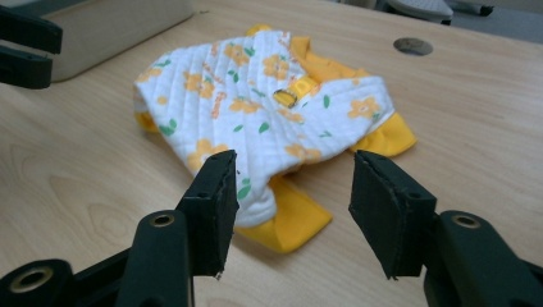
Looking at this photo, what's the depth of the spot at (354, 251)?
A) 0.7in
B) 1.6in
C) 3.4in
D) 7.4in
D
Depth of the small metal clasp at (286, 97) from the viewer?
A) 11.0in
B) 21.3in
A
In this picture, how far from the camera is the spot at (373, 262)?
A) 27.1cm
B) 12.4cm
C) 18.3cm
C
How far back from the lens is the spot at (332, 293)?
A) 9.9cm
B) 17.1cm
B
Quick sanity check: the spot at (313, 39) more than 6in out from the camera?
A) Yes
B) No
A
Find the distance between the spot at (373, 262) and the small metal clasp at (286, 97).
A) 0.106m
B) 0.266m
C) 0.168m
C
